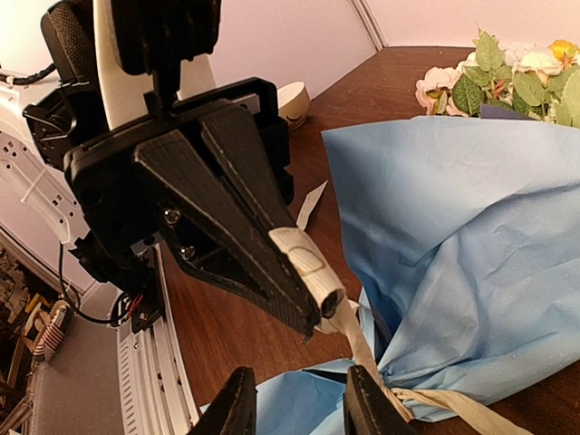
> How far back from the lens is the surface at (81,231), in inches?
around 14.2 in
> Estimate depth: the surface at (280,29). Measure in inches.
around 24.2 in
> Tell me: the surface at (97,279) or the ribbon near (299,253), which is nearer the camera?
the ribbon near (299,253)
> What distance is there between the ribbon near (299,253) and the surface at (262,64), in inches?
around 25.6 in
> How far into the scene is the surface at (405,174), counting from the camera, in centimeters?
around 15.9 cm
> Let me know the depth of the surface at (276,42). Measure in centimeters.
around 62.3 cm
